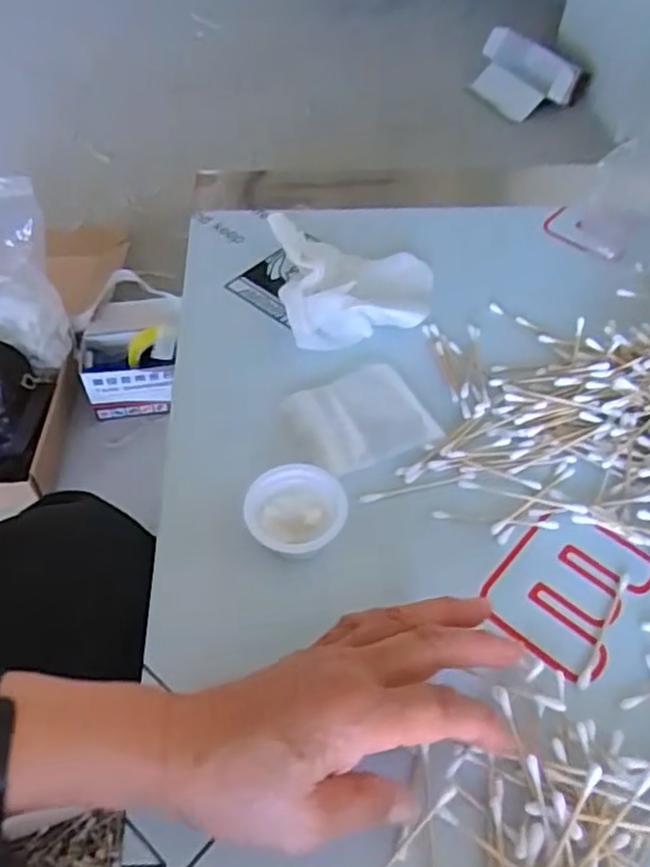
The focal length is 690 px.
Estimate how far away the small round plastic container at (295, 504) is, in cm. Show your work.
Endpoints: (242, 510), (348, 510)
Physical size ~ 5.8 cm
Apparent size = 348 - 242 = 106 px
Distance = focal length * physical size / apparent size = 690 * 5.8 / 106 = 37.8 cm
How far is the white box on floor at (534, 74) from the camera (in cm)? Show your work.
Endpoints: (482, 51), (573, 99)
Physical size ~ 23.7 cm
Apparent size = sqrt((573 - 482)**2 + (99 - 51)**2) = 103 px
Distance = focal length * physical size / apparent size = 690 * 23.7 / 103 = 158.8 cm
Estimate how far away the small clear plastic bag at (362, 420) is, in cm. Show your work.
Endpoints: (294, 442), (415, 395)
Physical size ~ 8.2 cm
Apparent size = sqrt((415 - 294)**2 + (442 - 395)**2) = 130 px
Distance = focal length * physical size / apparent size = 690 * 8.2 / 130 = 43.5 cm
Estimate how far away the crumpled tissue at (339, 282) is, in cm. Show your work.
Endpoints: (280, 288), (433, 287)
Physical size ~ 11.3 cm
Apparent size = sqrt((433 - 280)**2 + (288 - 287)**2) = 153 px
Distance = focal length * physical size / apparent size = 690 * 11.3 / 153 = 51.0 cm
